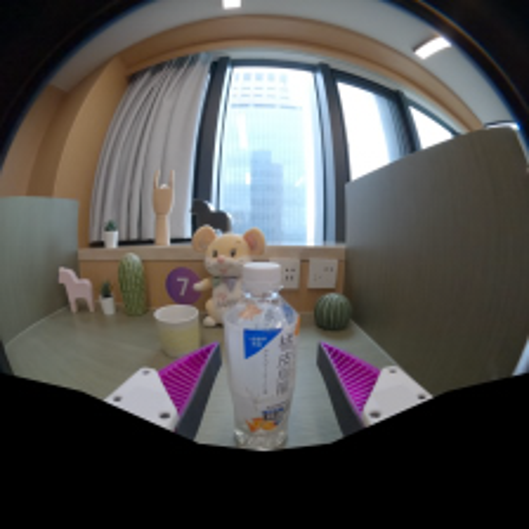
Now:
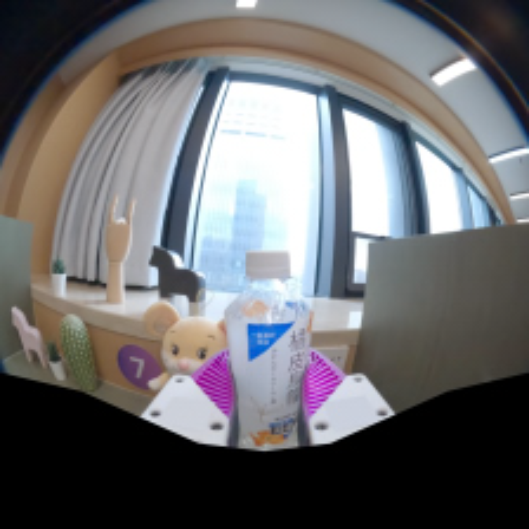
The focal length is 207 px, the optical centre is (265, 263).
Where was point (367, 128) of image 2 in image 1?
[363, 97]
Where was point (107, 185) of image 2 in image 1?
[142, 164]
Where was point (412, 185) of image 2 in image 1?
[408, 146]
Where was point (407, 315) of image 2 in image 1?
[369, 225]
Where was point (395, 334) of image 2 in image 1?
[364, 241]
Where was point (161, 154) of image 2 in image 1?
[184, 135]
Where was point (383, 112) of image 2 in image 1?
[377, 81]
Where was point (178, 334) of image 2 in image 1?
[217, 243]
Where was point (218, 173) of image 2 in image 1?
[233, 145]
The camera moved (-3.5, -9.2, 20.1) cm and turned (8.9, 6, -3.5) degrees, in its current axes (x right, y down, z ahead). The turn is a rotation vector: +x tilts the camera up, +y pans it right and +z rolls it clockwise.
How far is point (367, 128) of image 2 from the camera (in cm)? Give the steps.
In image 1: (363, 97)
Lens distortion: too large to triangulate
Depth ≈ 115.6 cm
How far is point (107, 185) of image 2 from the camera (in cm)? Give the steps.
In image 1: (142, 164)
Lens distortion: too large to triangulate
Depth ≈ 57.4 cm
